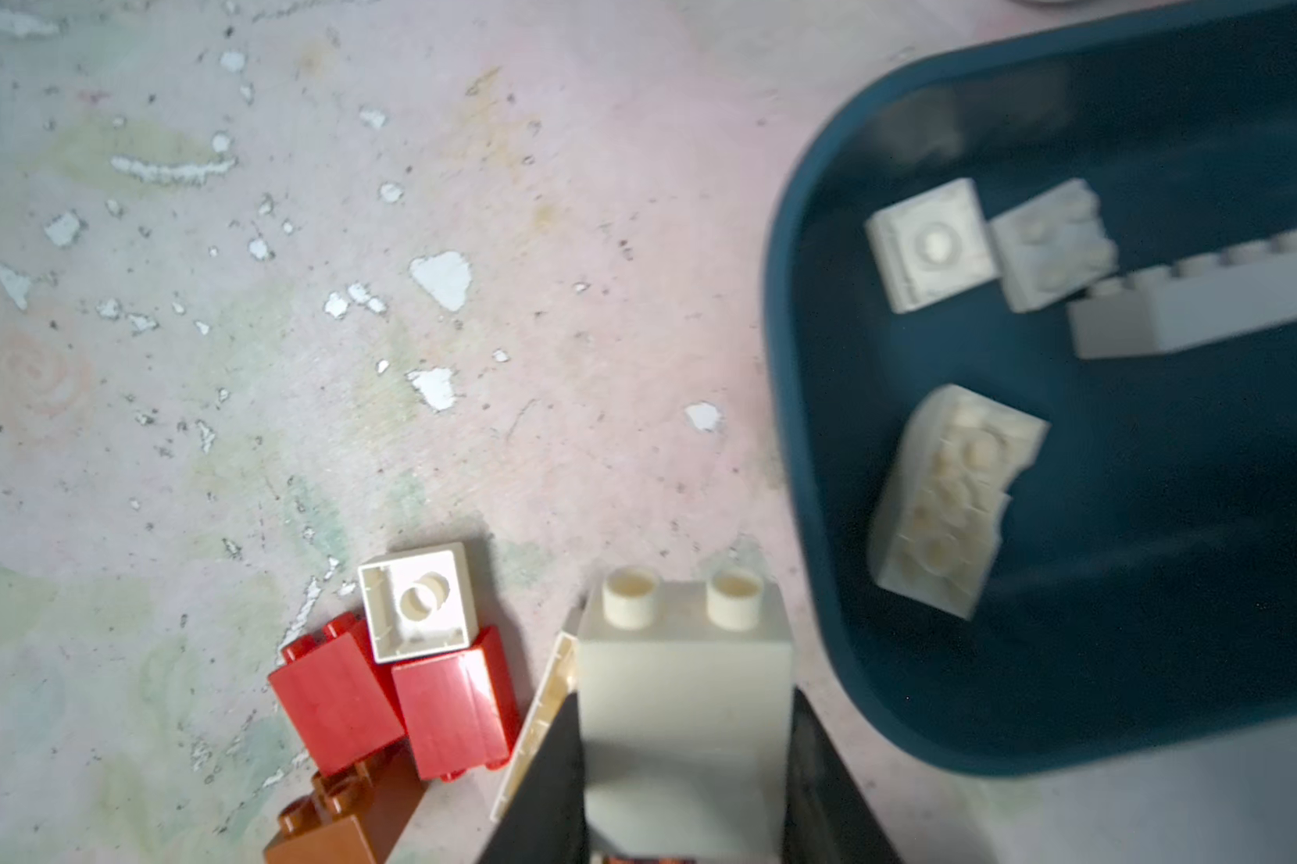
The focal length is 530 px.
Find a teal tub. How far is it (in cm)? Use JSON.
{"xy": [1132, 697], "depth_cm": 14.6}
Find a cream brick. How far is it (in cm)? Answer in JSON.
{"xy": [681, 681], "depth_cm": 7.5}
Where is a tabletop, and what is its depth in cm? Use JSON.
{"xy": [484, 250], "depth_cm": 18.2}
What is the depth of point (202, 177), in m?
0.176
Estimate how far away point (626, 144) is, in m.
0.181
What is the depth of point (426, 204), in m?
0.180
